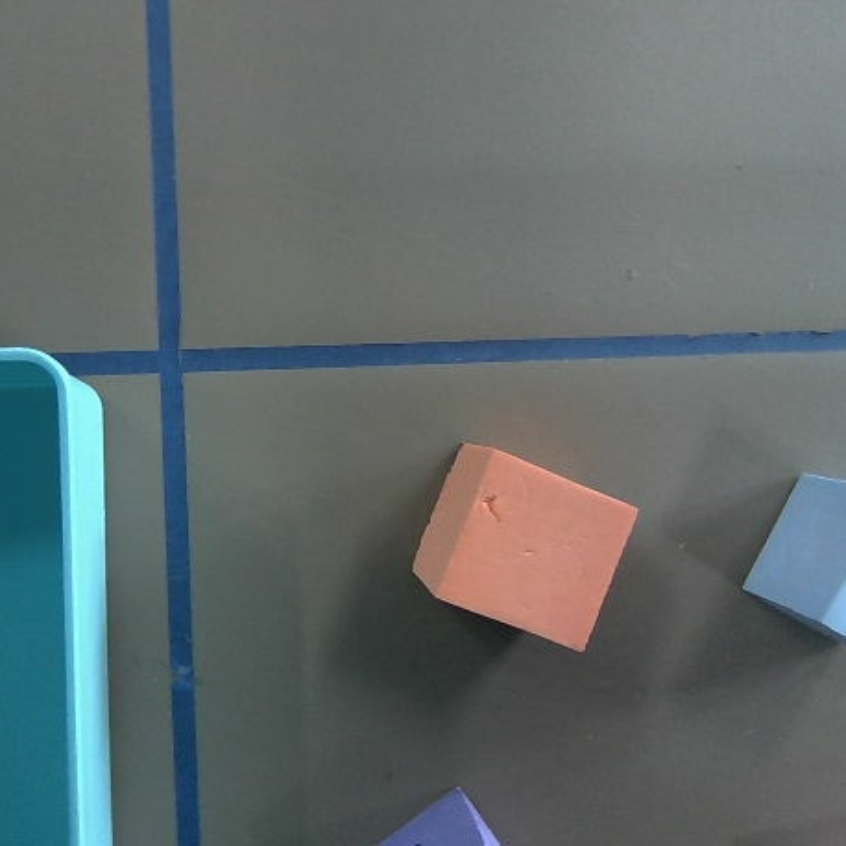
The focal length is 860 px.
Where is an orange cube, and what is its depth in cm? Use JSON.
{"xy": [521, 545], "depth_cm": 32.7}
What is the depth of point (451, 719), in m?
0.385
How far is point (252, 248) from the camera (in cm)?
36.9
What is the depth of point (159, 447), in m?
0.366
